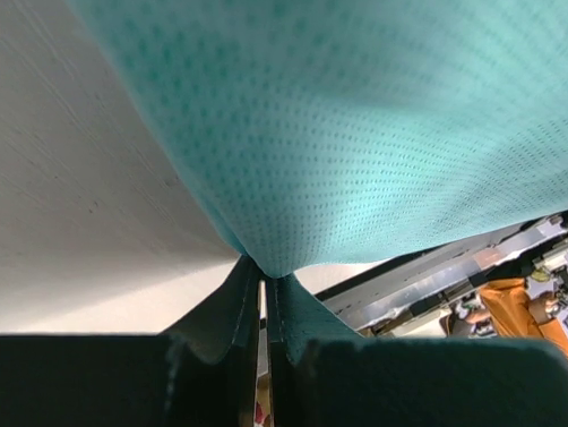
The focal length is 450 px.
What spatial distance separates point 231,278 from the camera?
0.358 ft

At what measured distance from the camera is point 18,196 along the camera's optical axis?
2.73 inches

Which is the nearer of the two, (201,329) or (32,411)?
(32,411)

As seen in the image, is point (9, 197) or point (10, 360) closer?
point (10, 360)

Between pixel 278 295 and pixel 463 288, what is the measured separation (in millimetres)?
876

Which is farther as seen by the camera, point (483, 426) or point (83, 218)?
point (83, 218)

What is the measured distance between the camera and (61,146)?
65mm

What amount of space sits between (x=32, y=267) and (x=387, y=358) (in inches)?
3.48

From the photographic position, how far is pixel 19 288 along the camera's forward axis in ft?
0.325

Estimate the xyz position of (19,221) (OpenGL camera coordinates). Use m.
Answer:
(-0.048, -0.002, -0.076)

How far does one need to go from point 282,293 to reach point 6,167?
60mm

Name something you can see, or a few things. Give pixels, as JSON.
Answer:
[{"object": "teal cloth", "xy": [354, 95]}]

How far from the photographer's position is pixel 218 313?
86 mm

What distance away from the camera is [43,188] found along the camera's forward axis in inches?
2.78

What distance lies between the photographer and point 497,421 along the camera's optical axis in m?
0.028

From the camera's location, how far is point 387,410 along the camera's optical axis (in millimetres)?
28

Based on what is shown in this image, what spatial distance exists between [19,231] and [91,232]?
0.047ft

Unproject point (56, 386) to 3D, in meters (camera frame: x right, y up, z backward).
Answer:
(-0.015, -0.012, -0.028)
